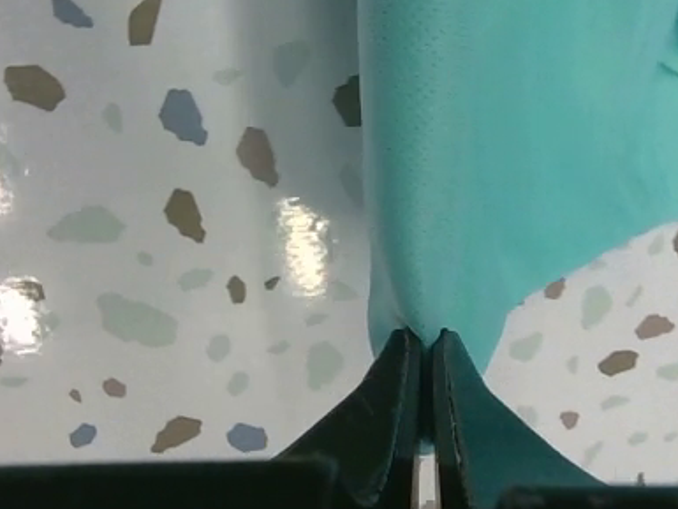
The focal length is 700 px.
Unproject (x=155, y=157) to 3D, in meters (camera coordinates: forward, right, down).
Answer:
(0.230, -0.057, -0.031)

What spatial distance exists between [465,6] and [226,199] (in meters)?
0.122

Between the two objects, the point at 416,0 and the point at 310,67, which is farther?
the point at 310,67

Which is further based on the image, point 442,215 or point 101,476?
point 442,215

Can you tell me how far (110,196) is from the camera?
0.757ft

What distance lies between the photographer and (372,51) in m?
0.151

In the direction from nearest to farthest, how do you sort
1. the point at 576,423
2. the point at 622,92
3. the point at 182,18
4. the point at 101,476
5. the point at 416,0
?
the point at 101,476
the point at 416,0
the point at 182,18
the point at 622,92
the point at 576,423

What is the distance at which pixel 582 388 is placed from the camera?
0.300 meters

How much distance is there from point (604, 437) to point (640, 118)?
5.91 inches

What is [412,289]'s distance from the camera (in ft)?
0.483

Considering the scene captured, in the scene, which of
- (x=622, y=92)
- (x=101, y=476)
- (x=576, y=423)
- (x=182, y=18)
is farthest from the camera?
(x=576, y=423)

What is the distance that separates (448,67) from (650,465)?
26.8cm

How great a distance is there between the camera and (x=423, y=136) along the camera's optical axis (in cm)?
14.4

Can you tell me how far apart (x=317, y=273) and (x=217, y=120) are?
0.064 meters

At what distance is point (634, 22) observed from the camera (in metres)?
0.240

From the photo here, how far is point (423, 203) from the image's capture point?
146mm

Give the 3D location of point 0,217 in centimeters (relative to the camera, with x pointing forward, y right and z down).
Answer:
(22.6, -10.2, -1.1)

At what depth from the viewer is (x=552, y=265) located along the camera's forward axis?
10.76 inches

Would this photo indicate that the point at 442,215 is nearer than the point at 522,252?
Yes

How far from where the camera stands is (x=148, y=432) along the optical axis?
25.9 cm

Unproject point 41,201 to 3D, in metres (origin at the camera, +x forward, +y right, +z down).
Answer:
(0.227, -0.091, -0.016)
